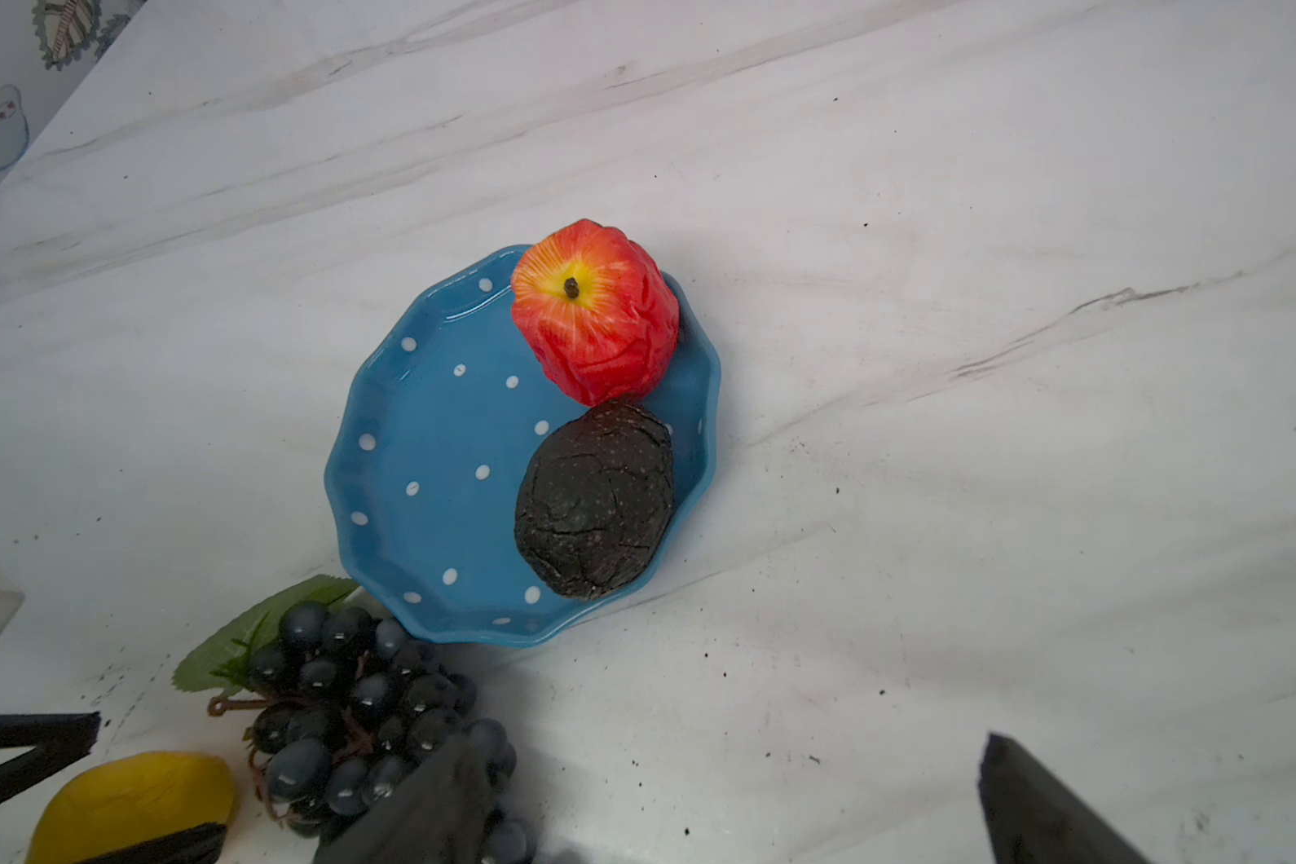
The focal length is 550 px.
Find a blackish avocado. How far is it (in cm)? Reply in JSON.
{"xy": [593, 506], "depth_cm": 19.7}
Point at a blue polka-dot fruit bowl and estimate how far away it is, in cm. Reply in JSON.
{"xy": [451, 404], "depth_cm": 28.7}
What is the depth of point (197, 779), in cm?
23.3
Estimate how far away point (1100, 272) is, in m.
0.271
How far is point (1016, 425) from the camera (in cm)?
25.1
